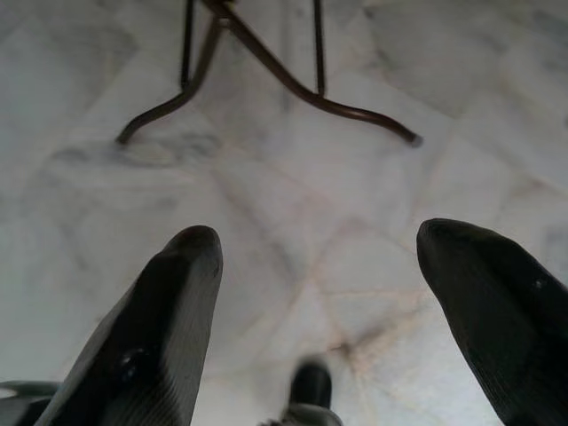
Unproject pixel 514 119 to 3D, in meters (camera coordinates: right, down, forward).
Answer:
(0.515, -0.206, 0.797)

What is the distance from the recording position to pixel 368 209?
0.710m

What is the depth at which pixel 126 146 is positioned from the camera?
826mm

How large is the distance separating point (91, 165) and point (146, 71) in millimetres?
259

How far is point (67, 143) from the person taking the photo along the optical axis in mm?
837

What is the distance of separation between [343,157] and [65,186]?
25.22 inches

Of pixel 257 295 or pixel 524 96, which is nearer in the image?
pixel 257 295

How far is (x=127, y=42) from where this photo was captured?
87.3cm

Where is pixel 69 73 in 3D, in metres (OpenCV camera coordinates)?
(-0.525, -0.337, 0.866)

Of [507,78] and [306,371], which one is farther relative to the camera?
[507,78]

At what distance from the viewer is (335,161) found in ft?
2.498

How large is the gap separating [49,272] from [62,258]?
39 mm

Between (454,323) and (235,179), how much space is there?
0.710m

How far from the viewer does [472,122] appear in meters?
0.795

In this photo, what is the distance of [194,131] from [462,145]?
1.961 feet

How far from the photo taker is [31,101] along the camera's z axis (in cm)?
85.9

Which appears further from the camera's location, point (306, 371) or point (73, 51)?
point (73, 51)

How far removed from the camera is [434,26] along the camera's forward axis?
33.17 inches

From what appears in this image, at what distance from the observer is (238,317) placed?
0.664 metres

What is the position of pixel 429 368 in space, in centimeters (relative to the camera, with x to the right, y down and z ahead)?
(24.9, 27.1, 61.4)

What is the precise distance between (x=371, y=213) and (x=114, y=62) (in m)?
0.707
